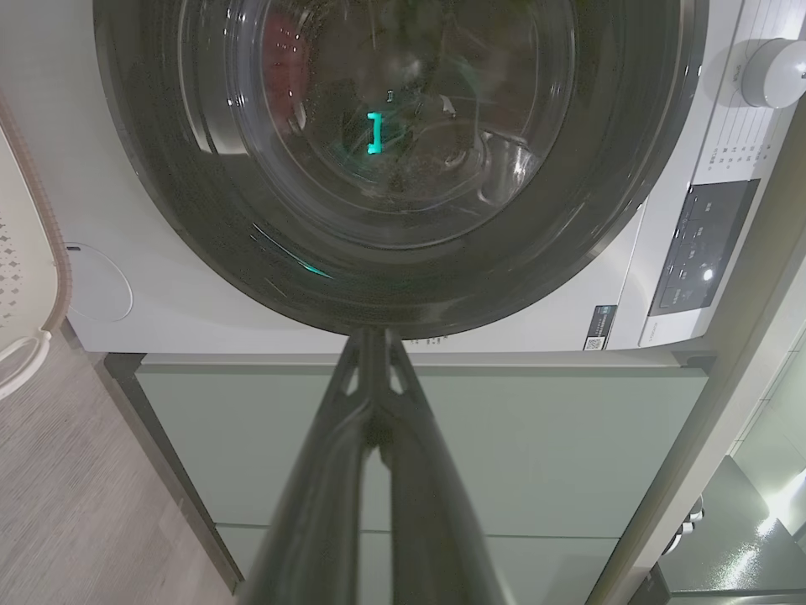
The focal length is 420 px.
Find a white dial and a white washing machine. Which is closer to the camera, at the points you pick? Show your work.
White dial: at (780, 68), depth ≈ 32.0 cm
White washing machine: at (157, 305), depth ≈ 50.4 cm
Depths: 32.0 < 50.4
Closer: white dial
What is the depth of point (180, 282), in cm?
48.2
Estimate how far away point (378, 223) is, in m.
0.438
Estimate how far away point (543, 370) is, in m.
0.523
